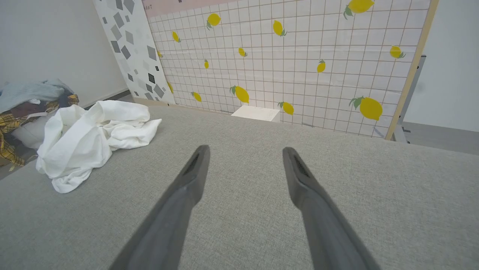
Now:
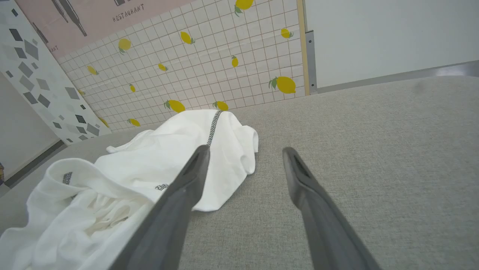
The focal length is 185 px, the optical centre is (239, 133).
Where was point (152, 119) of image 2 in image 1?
[213, 98]
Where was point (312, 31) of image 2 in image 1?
[424, 57]
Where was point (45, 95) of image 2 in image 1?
[128, 48]
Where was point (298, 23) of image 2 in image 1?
[416, 44]
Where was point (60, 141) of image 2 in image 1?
[127, 90]
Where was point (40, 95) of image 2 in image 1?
[124, 46]
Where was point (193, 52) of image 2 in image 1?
[279, 45]
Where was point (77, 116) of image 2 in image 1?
[149, 75]
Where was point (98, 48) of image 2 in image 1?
[187, 18]
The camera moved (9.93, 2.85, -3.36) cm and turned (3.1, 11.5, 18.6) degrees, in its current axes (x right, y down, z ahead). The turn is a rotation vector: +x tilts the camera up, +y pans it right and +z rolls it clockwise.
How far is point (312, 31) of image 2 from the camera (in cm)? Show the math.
In image 1: (424, 57)
Lens distortion: too large to triangulate
Depth: about 84.7 cm
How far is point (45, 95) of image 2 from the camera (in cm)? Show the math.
In image 1: (128, 48)
Lens distortion: too large to triangulate
Depth: about 113.0 cm
